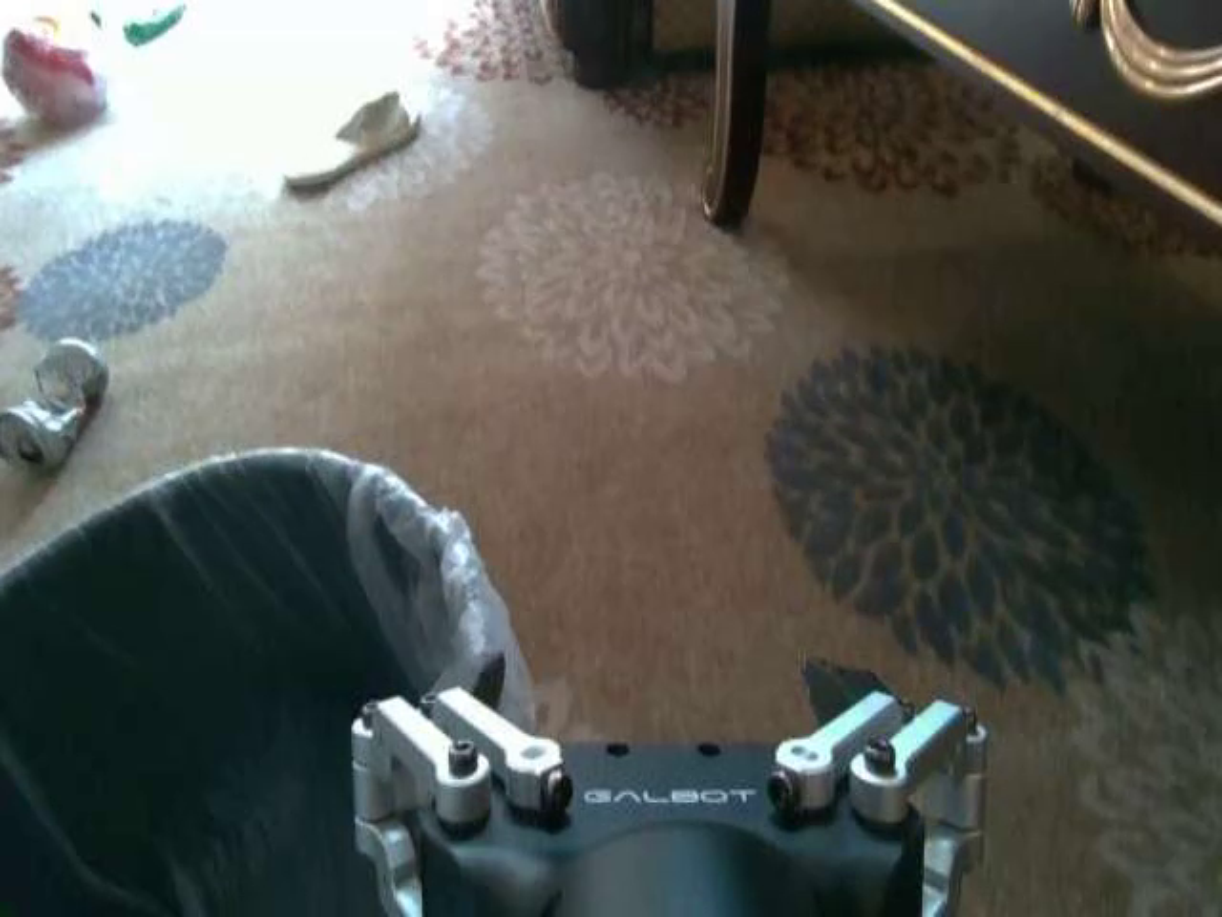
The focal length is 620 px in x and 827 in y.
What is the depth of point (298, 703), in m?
0.290
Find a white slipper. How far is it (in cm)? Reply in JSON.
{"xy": [379, 128], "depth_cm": 107.4}
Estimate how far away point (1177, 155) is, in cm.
32.4
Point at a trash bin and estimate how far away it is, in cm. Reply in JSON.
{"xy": [197, 640], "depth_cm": 26.7}
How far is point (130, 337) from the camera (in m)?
0.761
